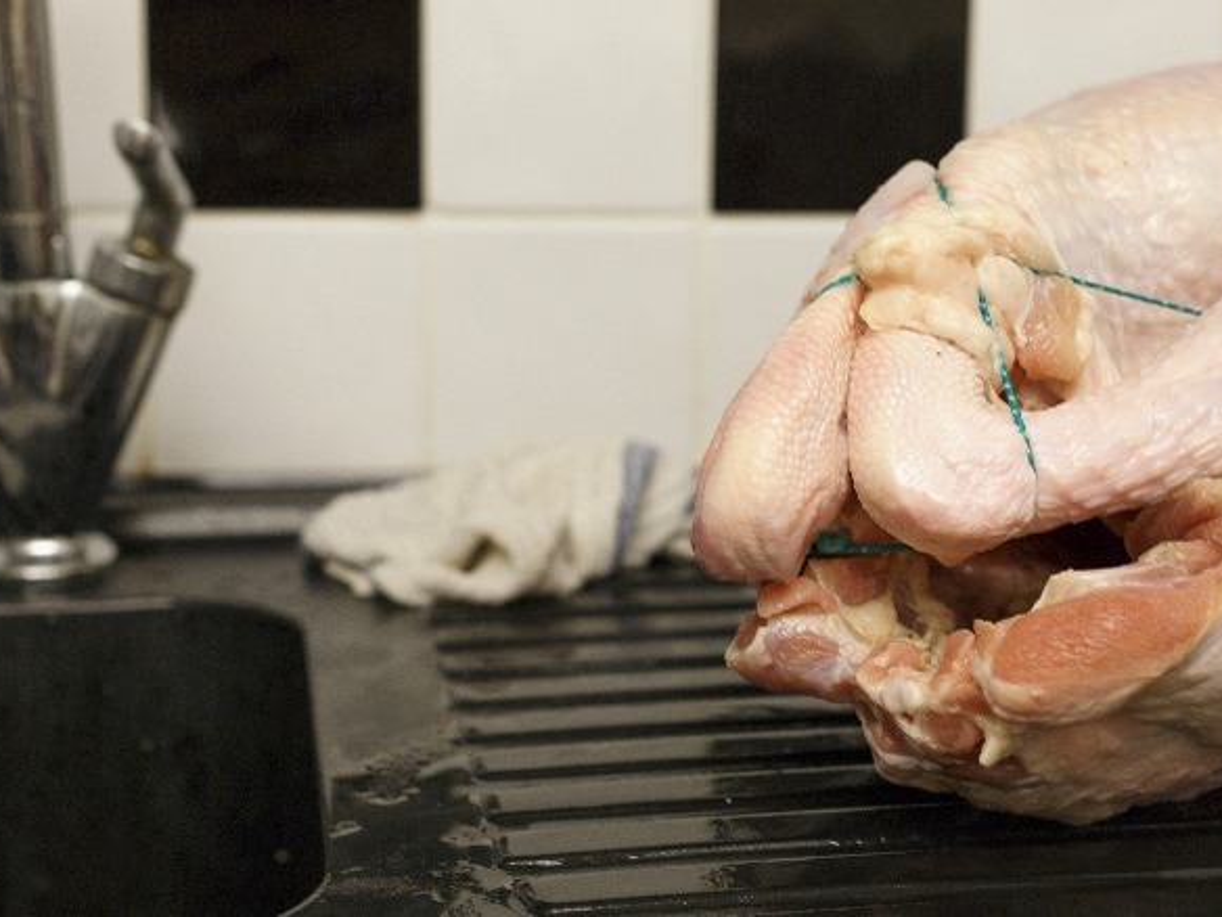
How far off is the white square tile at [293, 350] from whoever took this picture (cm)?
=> 132.4cm from the camera.
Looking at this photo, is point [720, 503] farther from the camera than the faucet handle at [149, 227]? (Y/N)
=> N
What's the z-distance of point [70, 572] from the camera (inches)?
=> I'd say 48.6in.
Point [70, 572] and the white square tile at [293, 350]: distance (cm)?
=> roughly 15.2cm
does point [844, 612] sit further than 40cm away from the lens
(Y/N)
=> Y
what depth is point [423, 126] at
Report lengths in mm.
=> Its depth is about 1319mm.
